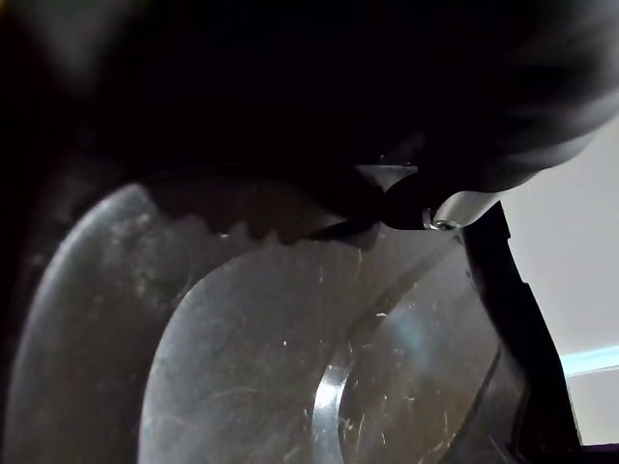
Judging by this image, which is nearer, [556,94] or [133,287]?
[556,94]

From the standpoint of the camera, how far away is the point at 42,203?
0.082 metres

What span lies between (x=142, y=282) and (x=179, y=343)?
0.075 feet

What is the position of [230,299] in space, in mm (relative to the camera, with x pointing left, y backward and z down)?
(30, -101, 20)

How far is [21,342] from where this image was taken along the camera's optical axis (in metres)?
0.075

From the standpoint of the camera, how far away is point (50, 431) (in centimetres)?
7.3

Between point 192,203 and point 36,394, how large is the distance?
64mm

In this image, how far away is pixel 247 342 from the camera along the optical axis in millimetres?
100

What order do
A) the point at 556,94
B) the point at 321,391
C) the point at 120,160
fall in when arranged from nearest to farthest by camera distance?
the point at 556,94 < the point at 120,160 < the point at 321,391

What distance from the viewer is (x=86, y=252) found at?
0.092m

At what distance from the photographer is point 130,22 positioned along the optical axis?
0.212 feet

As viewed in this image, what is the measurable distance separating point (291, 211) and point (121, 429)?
8.6 cm

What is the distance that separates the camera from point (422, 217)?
128 millimetres

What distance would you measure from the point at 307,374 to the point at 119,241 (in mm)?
81

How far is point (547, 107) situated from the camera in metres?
0.066

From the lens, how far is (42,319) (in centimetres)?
8.0

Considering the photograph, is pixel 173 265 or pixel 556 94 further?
pixel 173 265

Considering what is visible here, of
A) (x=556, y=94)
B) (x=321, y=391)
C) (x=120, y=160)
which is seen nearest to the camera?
(x=556, y=94)

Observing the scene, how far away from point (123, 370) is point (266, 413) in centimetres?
4.6

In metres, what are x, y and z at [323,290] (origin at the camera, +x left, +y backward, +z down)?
(-0.003, -0.120, 0.020)

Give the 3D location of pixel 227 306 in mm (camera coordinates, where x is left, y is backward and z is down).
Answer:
(31, -100, 22)

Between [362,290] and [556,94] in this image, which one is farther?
[362,290]
